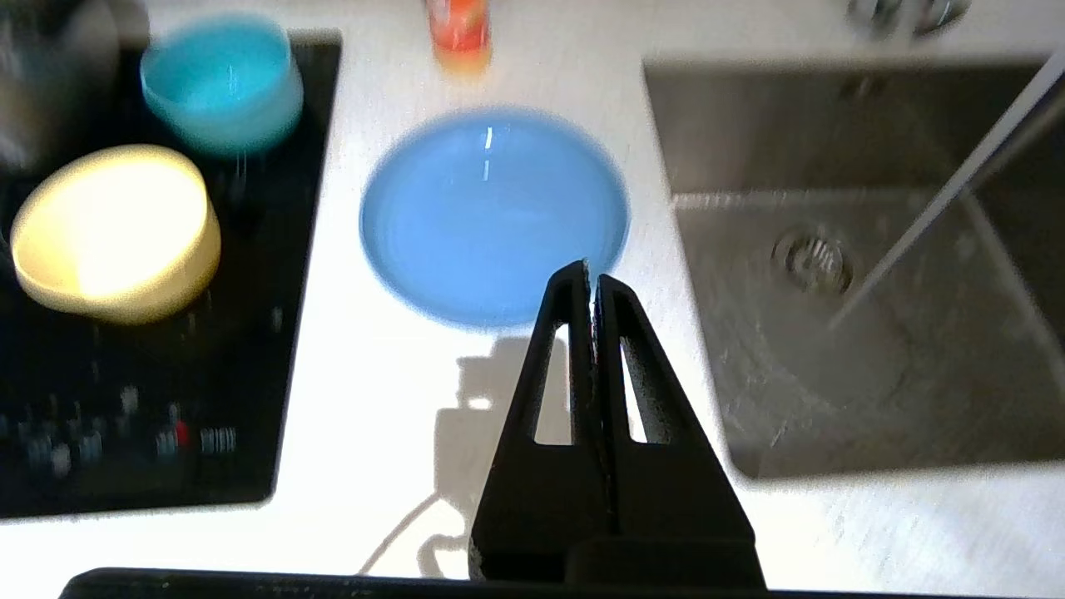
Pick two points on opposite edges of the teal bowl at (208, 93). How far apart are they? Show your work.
Physical size ≈ 11.2 cm
Endpoints: (152, 111), (296, 66)
Apparent size = sqrt((296 - 152)^2 + (111 - 66)^2) = 151 px
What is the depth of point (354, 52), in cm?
51.2
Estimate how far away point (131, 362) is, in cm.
36.3
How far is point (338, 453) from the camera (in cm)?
34.3
